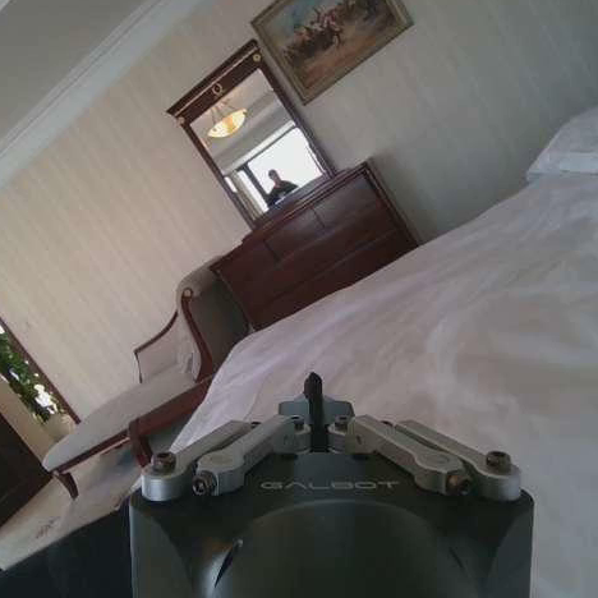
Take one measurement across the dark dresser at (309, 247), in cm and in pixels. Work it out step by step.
True span ≈ 112.0 cm
Opposite edges: (233, 292), (390, 201)
Span in pixels = √((390 − 233)² + (292 − 201)²) = 181 px
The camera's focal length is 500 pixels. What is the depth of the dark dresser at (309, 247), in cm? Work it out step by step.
Depth = focal length × true span / span in pixels = 500 × 112.0 / 181 = 309.4 cm
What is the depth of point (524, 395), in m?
0.51
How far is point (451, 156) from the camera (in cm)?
313.5
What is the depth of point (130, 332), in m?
4.05
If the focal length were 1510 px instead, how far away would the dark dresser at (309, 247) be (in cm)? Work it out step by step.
Depth = focal length × true span / span in pixels = 1510 × 112.0 / 181 = 934.4 cm
